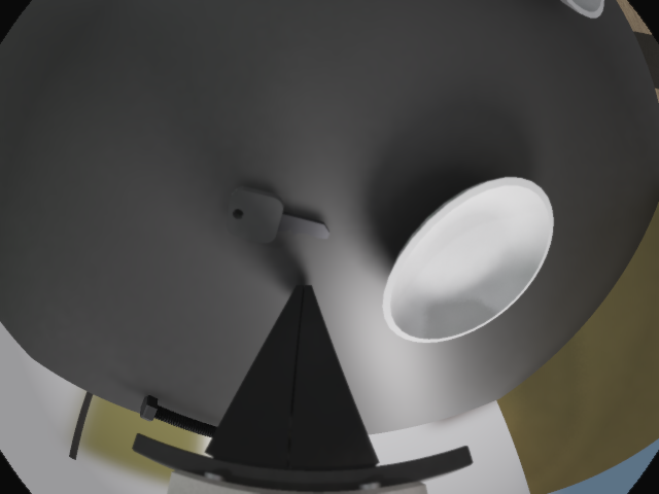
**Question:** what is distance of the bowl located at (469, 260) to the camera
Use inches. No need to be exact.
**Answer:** 4 inches

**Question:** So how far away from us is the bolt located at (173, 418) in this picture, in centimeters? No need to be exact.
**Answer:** 20 centimeters

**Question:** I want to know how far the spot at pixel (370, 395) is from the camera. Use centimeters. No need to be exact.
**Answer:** 20 centimeters

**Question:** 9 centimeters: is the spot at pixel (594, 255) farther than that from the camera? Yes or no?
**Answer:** Yes

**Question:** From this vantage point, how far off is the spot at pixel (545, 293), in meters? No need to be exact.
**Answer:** 0.14 meters

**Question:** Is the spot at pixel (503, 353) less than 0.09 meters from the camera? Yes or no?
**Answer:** No

